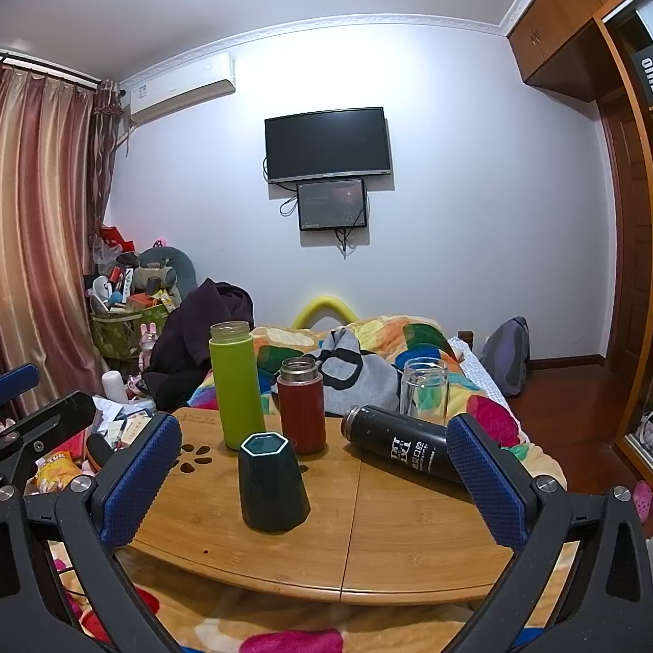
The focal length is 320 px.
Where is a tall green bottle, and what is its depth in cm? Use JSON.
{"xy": [231, 356], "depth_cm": 40.2}
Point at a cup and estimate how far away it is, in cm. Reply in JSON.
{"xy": [424, 384], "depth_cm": 39.0}
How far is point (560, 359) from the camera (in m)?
1.77
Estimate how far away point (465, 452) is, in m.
0.10
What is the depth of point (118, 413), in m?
0.87
